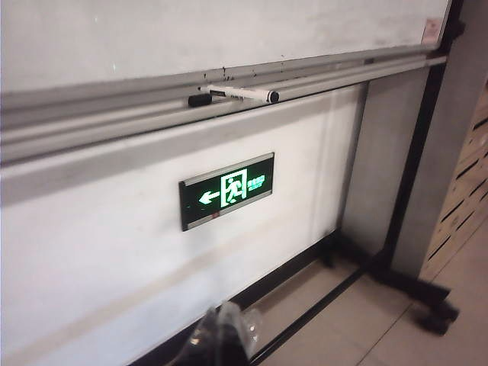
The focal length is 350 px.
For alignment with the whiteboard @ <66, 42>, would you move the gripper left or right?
Left.
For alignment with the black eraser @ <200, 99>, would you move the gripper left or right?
Left.
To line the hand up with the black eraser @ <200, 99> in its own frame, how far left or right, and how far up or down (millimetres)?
64 millimetres left, 52 millimetres down.
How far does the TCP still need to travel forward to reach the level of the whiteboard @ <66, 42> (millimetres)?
Approximately 338 millimetres.
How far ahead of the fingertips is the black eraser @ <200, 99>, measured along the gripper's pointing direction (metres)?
Approximately 0.417 metres.
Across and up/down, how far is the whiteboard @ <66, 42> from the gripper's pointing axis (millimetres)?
193 millimetres left, 31 millimetres up.
